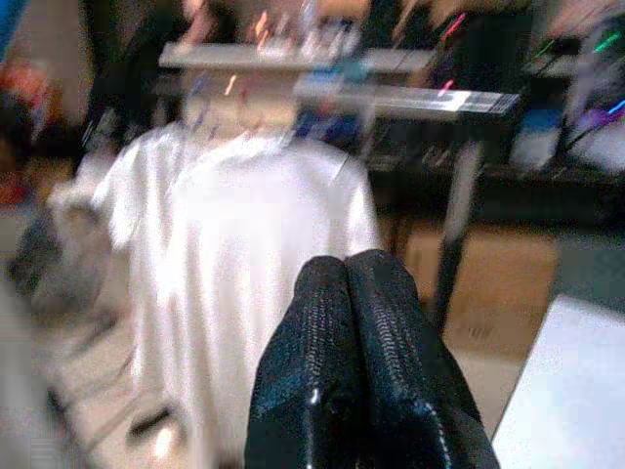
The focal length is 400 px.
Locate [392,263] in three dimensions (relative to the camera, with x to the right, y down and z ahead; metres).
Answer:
(0.017, 0.007, 0.086)

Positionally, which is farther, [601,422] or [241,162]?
[241,162]

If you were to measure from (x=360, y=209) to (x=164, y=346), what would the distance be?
1.805 ft

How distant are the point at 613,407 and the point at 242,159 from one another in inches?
24.03

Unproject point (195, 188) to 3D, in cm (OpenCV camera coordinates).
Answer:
(-22.5, -8.0, 74.5)

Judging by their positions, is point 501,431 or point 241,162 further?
point 241,162

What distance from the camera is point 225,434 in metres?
0.923

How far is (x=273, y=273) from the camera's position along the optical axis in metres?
0.783

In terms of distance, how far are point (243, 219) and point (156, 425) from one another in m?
0.697

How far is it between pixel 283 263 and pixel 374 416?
2.363ft

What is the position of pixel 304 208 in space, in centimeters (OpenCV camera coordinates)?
(-1.8, -4.0, 73.6)

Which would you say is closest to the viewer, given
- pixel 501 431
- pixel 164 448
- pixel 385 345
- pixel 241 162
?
pixel 385 345

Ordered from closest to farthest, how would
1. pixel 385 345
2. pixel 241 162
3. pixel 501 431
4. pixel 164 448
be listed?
1. pixel 385 345
2. pixel 501 431
3. pixel 241 162
4. pixel 164 448

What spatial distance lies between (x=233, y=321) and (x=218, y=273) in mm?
114

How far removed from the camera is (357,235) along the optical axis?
0.729m

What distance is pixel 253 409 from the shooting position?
6.3 cm

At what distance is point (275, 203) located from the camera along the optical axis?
2.434 feet

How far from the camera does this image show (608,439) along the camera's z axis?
25.4 cm

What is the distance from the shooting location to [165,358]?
2.965 feet

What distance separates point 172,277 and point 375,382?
808 millimetres

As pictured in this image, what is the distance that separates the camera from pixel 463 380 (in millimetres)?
61

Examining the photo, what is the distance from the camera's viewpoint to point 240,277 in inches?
31.21

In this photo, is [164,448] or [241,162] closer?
[241,162]
